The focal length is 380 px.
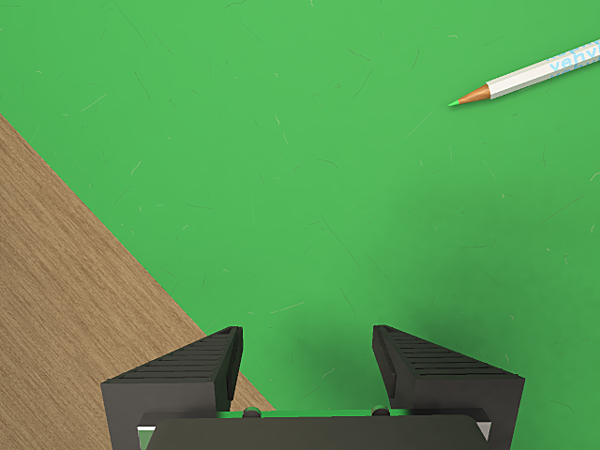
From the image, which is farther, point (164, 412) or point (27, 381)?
point (27, 381)

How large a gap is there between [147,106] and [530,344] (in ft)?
0.966

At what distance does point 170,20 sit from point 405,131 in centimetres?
16.9

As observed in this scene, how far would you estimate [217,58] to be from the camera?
24.3 centimetres

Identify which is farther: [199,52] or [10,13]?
[10,13]

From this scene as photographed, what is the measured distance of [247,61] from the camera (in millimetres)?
238

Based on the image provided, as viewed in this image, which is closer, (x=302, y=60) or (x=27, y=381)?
(x=302, y=60)

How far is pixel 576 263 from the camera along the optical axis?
211 mm

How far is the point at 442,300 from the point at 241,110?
0.177 m

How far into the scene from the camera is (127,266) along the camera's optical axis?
4.457 ft

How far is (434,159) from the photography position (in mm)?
220

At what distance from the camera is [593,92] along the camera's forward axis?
0.626 feet

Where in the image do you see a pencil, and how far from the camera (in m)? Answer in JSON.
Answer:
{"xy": [534, 73], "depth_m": 0.189}

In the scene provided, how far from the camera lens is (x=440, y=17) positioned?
203mm

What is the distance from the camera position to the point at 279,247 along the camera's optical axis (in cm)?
26.1

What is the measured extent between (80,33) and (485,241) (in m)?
0.307

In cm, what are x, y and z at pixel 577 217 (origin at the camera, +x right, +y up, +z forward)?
(15.2, 0.4, 20.5)

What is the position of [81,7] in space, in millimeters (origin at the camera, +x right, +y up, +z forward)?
(-153, 152, 263)
